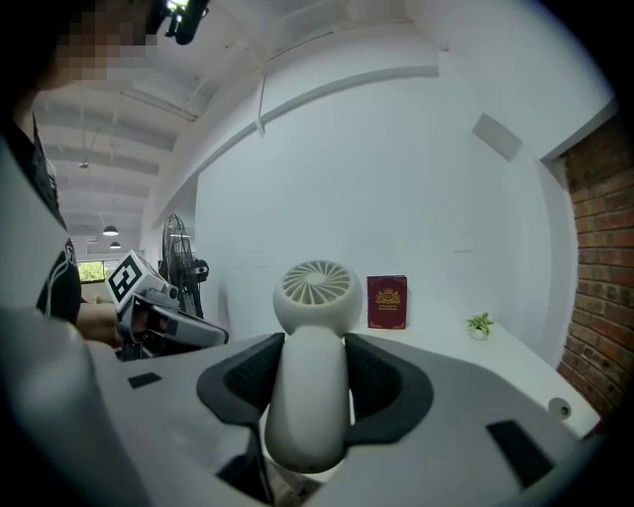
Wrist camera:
pixel x=365, y=283 depth from viewpoint (inches)	25.0
fan (x, y)	x=311, y=368
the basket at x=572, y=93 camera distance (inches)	no basket in this image
